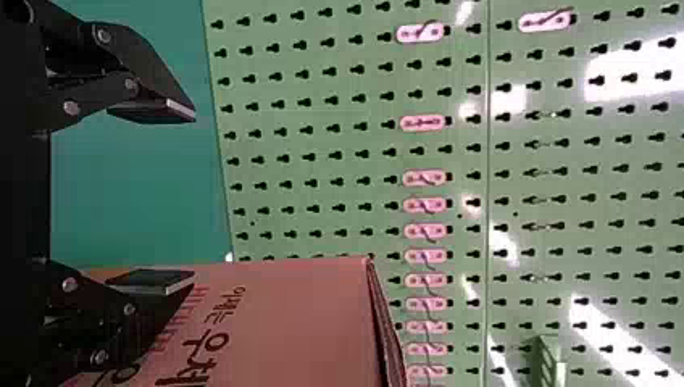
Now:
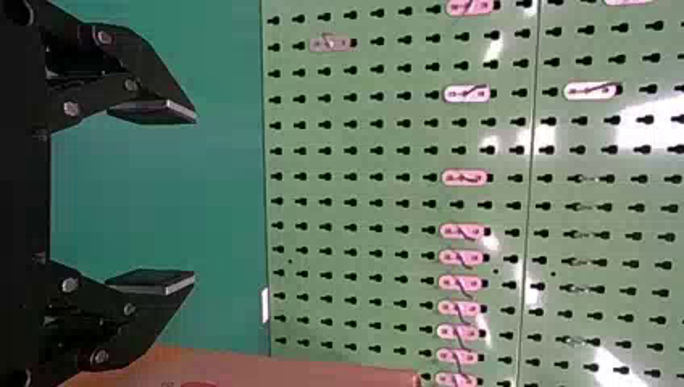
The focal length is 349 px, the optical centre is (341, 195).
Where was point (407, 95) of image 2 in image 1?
[359, 41]
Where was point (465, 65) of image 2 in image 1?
[416, 3]
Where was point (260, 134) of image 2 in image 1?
[210, 92]
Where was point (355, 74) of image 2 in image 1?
[304, 21]
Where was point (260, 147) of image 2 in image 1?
[211, 106]
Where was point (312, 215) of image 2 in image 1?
[270, 173]
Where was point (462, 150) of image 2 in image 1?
[418, 94]
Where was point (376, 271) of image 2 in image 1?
[341, 226]
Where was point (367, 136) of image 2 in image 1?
[320, 86]
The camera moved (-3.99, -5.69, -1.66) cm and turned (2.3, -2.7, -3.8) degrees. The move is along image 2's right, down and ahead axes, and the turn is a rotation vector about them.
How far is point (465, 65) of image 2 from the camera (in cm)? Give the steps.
Match in image 1: (416, 3)
Lens distortion: small
Without the rotation = (416, 3) rotated by (-2.3, 2.7, 3.8) degrees = (444, 25)
Disparity in y = 25 − 65 = -40 px
Pixels from centre = 25 − 195 = -170 px
Depth = (focal length × move down − pixels from centre × move ahead) / disparity = (349 × (-5.69) − (-170) × (-1.66)) / (-40) = (-1985.81 − 282.2) / (-40) = -2268.01 / (-40) = 56.7 cm
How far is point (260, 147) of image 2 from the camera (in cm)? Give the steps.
Match in image 1: (211, 106)
Lens distortion: small
Without the rotation = (211, 106) rotated by (-2.3, 2.7, 3.8) degrees = (236, 114)
Disparity in y = 114 − 147 = -33 px
Pixels from centre = 114 − 195 = -81 px
Depth = (focal length × move down − pixels from centre × move ahead) / disparity = (349 × (-5.69) − (-81) × (-1.66)) / (-33) = (-1985.81 − 134.46) / (-33) = -2120.27 / (-33) = 64.3 cm
